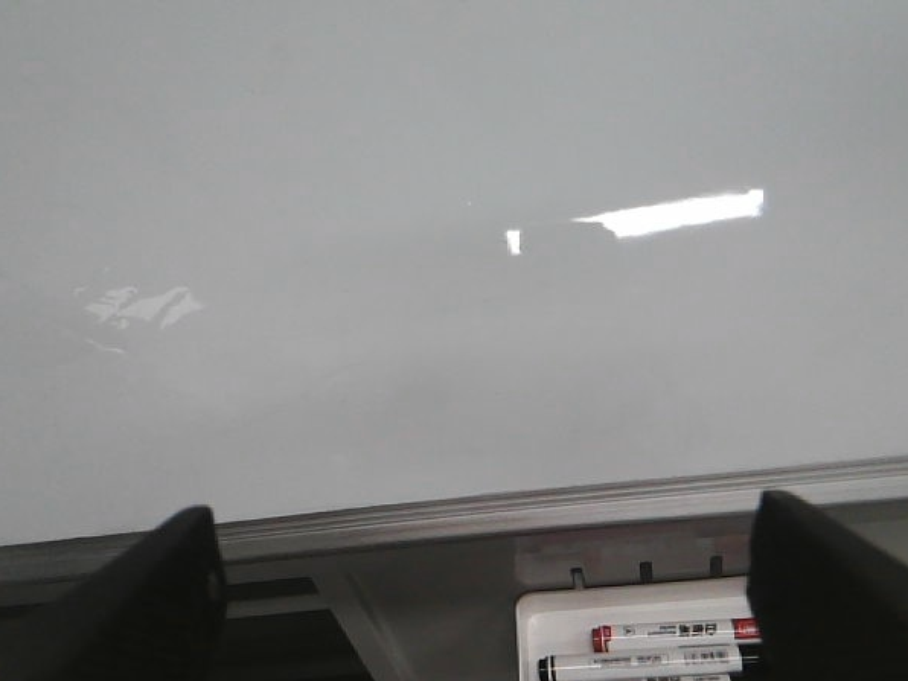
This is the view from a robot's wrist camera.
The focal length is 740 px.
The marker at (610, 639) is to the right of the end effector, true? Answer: Yes.
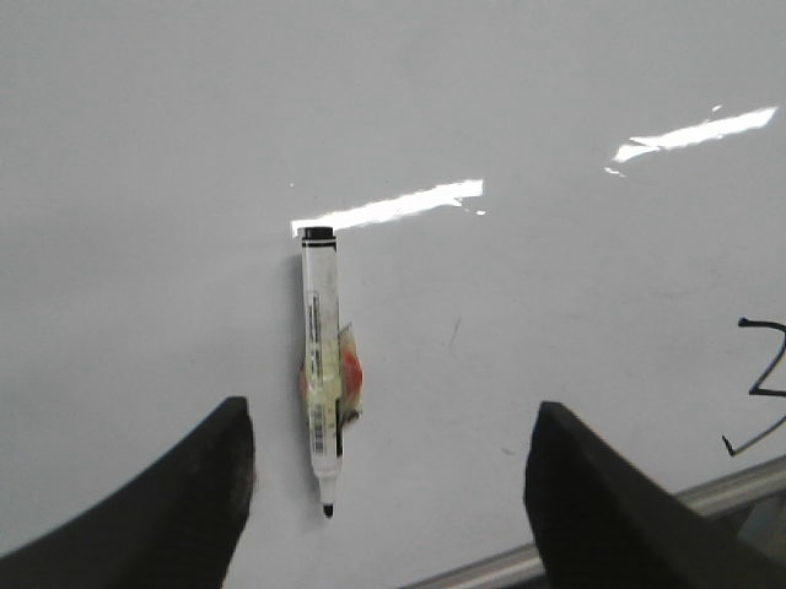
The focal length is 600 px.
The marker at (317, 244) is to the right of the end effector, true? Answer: No.
